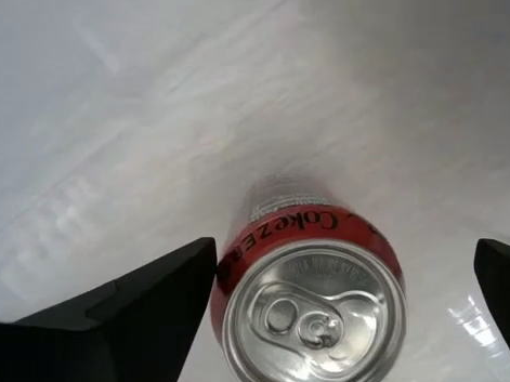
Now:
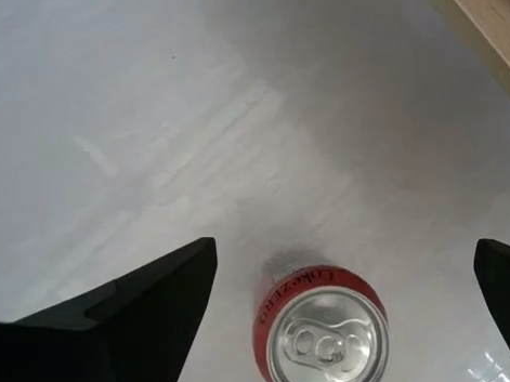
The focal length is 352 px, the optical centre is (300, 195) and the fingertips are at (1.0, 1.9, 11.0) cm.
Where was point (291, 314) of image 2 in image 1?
[267, 273]
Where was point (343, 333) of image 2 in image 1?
[340, 309]
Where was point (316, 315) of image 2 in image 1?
[304, 279]
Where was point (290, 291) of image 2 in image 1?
[270, 238]
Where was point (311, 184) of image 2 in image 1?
[323, 101]
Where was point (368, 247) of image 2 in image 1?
[377, 183]
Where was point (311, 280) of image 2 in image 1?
[303, 226]
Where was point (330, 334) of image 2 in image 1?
[321, 309]
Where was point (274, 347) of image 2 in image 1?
[235, 318]
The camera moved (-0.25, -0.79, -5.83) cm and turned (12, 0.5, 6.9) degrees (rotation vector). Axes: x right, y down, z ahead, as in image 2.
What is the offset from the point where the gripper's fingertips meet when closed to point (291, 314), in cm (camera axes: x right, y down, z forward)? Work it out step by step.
In image 1: (267, 273)
Lens distortion: small
With the camera's turn undone = (267, 273) rotated by (-12, -0.5, -6.9) degrees = (276, 359)
Disparity in y = 359 - 314 = 45 px
Pixels from centre = 359 - 195 = 164 px
Depth = (focal length * move down - pixels from centre * move ahead) / disparity = (352 * (-0.79) - 164 * (-5.83)) / 45 = (-278.08 - (-956.12)) / 45 = 678.04 / 45 = 15.1 cm
Right of the camera = (x - centre x) * depth / focal length = (291 - 300) * 15.1 / 352 = -0.4 cm
Down from the camera = (y - centre y) * depth / focal length = (314 - 195) * 15.1 / 352 = 5.1 cm
Offset = (right, down, depth) - fingertips = (-0.4, 5.1, 15.1) - (1.0, 1.9, 11.0) = (-1.4, 3.2, 4.1) cm
Would the fingertips close on that exact spot? no
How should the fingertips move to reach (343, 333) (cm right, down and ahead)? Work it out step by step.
In image 1: (340, 309)
Lens distortion: small
With the camera's turn undone = (340, 309) rotated by (-12, -0.5, -6.9) degrees = (360, 391)
Disparity in y = 391 - 333 = 58 px
Pixels from centre = 391 - 195 = 196 px
Depth = (focal length * move down - pixels from centre * move ahead) / disparity = (352 * (-0.79) - 196 * (-5.83)) / 58 = (-278.08 - (-1142.68)) / 58 = 864.6 / 58 = 14.9 cm
Right of the camera = (x - centre x) * depth / focal length = (343 - 300) * 14.9 / 352 = 1.8 cm
Down from the camera = (y - centre y) * depth / focal length = (333 - 195) * 14.9 / 352 = 5.8 cm
Offset = (right, down, depth) - fingertips = (1.8, 5.8, 14.9) - (1.0, 1.9, 11.0) = (0.8, 3.9, 3.9) cm
Would the fingertips close on that exact spot? no
